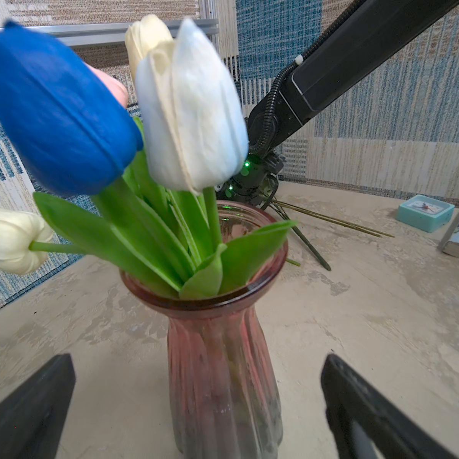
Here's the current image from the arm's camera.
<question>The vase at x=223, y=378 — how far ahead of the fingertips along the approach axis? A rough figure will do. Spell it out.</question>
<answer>Five centimetres.</answer>
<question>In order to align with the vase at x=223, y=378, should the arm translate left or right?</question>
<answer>Right.</answer>
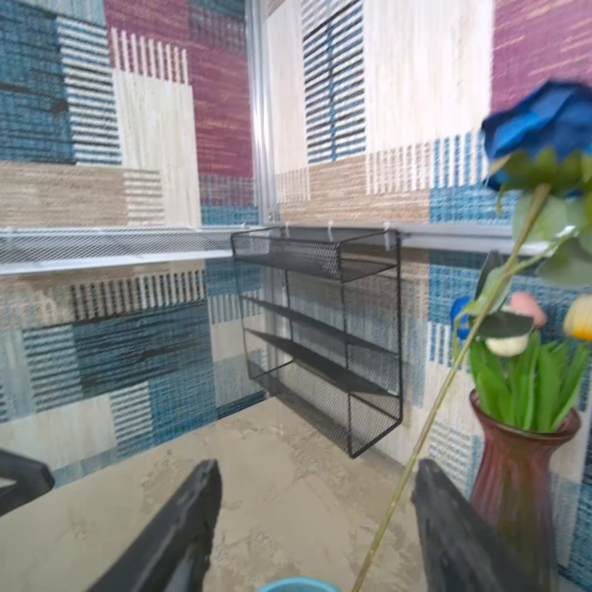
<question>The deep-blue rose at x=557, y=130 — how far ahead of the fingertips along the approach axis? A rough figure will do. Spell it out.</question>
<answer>Twelve centimetres.</answer>
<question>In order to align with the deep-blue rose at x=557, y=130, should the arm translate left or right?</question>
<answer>Right.</answer>
